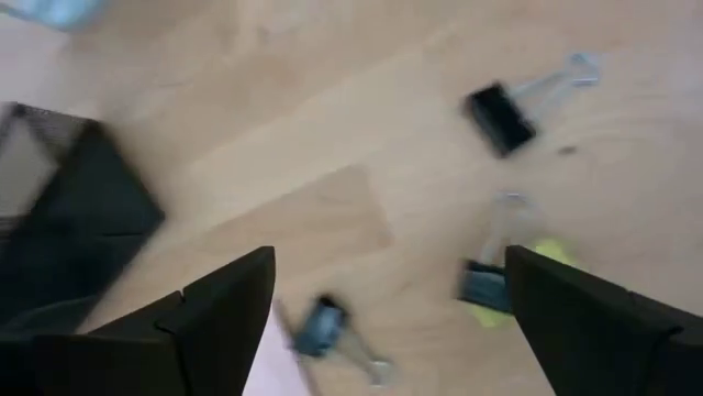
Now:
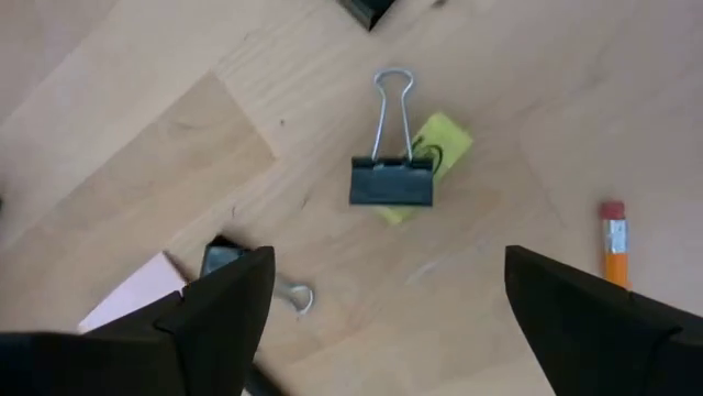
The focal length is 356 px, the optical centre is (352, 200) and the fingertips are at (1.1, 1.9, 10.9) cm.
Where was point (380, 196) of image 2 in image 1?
[483, 299]
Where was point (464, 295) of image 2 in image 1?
out of view
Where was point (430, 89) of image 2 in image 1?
[544, 217]
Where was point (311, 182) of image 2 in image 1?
[416, 270]
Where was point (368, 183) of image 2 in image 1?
[475, 283]
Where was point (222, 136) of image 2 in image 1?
[352, 213]
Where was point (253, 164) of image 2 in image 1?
[370, 242]
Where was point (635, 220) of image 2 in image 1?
out of view
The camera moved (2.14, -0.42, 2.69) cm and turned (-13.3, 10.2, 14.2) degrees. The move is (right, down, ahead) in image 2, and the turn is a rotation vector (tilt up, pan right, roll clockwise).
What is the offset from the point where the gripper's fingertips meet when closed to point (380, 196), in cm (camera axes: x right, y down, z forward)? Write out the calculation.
Same point in image 1: (483, 299)
Lens distortion: small
Without the rotation = (483, 299) rotated by (13.3, -10.2, -14.2) degrees = (421, 187)
Parallax in x = 421 - 380 = 41 px
Pixels from centre = 421 - 352 = 69 px
Depth = (focal length * move right - pixels from centre * move ahead) / parallax = (356 * 2.14 - 69 * 2.69) / 41 = (761.84 - 185.61) / 41 = 576.23 / 41 = 14.1 cm
Right of the camera = (x - centre x) * depth / focal length = (380 - 352) * 14.1 / 356 = 1.1 cm
Down from the camera = (y - centre y) * depth / focal length = (196 - 200) * 14.1 / 356 = -0.2 cm
Offset = (right, down, depth) - fingertips = (1.1, -0.2, 14.1) - (1.1, 1.9, 10.9) = (0.0, -2.1, 3.2) cm
Between the fingers? no
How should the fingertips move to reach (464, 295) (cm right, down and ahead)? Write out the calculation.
Same point in image 1: out of view, so can't triangulate
Depth by eye: about 16.5 cm
Right of the camera = (x - centre x) * depth / focal length = (464 - 352) * 16.5 / 356 = 5.2 cm
Down from the camera = (y - centre y) * depth / focal length = (295 - 200) * 16.5 / 356 = 4.4 cm
Offset = (right, down, depth) - fingertips = (5.2, 4.4, 16.5) - (1.1, 1.9, 10.9) = (4.1, 2.5, 5.6) cm
Between the fingers? no
